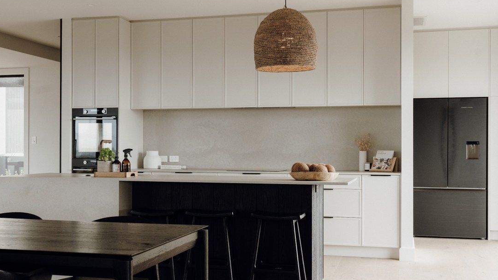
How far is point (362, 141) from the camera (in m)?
6.37
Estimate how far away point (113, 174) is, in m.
4.55
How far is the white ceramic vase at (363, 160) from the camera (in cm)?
630.5
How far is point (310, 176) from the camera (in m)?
4.22
